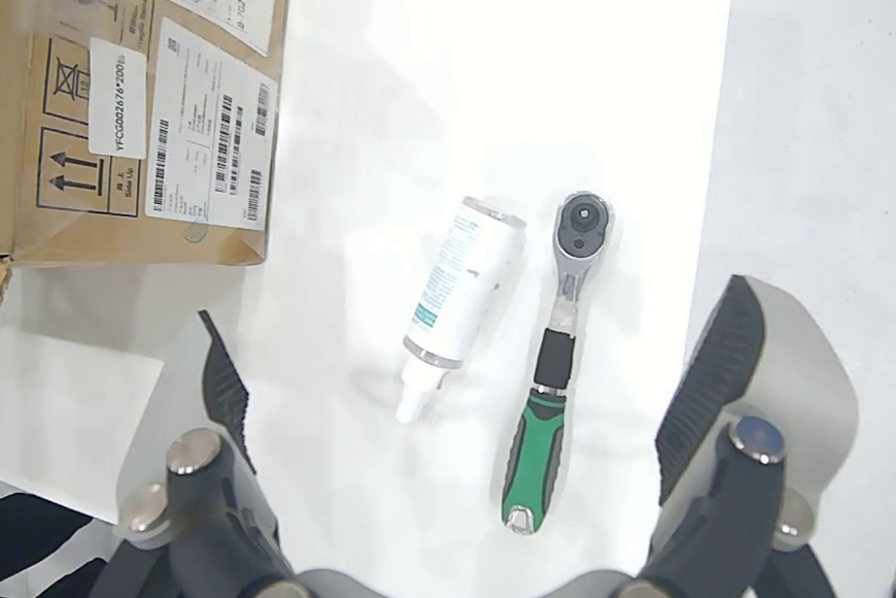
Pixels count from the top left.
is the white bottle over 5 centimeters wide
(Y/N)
N
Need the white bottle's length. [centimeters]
14.1 centimeters
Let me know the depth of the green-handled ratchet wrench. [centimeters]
28.7 centimeters
